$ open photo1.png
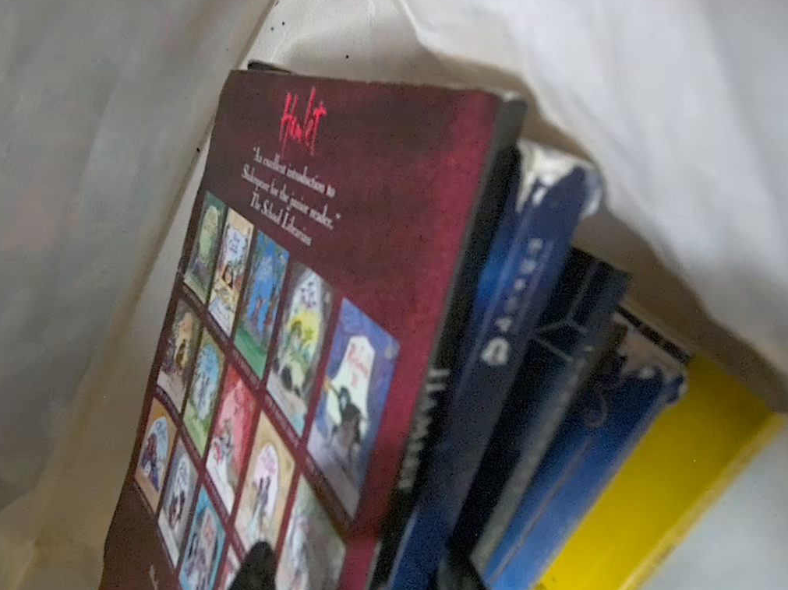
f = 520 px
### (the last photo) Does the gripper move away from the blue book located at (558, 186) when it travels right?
no

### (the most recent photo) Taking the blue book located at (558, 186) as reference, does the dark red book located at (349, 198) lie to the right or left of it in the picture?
left

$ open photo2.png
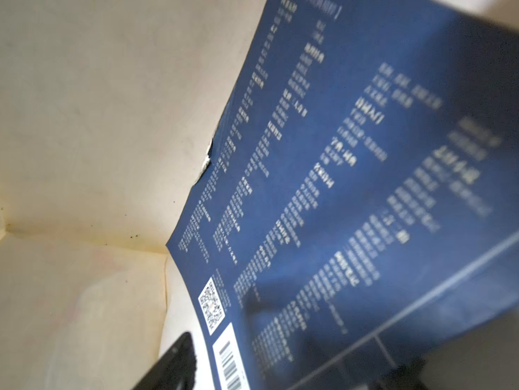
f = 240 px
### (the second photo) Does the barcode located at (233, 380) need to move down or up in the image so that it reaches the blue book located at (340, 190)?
up

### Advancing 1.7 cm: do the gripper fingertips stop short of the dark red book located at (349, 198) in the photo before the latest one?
yes

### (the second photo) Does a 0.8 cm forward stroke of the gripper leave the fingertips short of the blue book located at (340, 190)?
yes

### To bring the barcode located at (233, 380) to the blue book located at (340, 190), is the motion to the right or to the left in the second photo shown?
right

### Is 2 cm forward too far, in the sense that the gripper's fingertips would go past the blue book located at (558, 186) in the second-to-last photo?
yes

